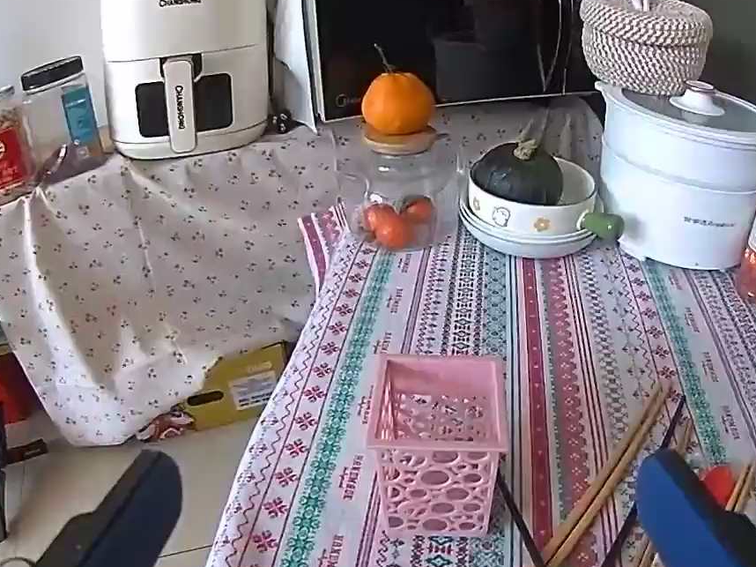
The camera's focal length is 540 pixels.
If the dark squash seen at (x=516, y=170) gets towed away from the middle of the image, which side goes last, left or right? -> left
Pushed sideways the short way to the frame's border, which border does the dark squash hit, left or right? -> right
